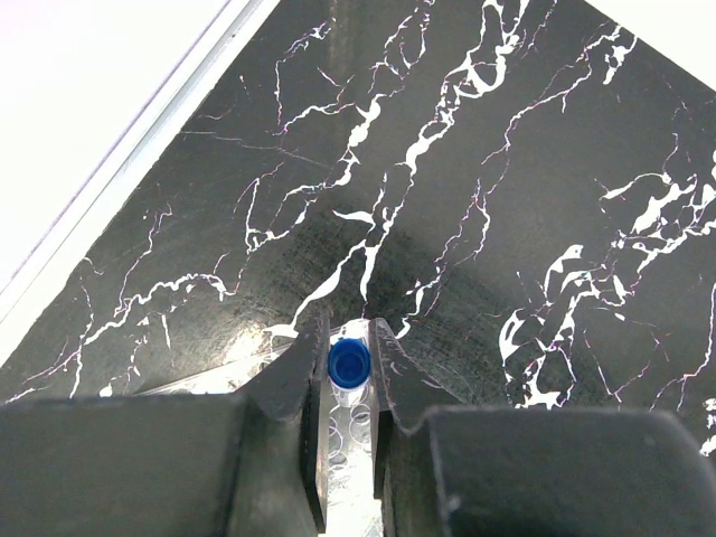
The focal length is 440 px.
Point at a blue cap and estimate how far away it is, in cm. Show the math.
Position in the image: (349, 357)
Edges: (349, 339), (349, 388)
Size in pixels = 388 - 339 = 49 px
Real size ≈ 1.6 cm
Depth = focal length * real size / size in pixels = 440 * 1.6 / 49 = 14.4 cm
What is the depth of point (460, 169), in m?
0.247
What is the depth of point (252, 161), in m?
0.241
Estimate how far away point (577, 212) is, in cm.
24.9
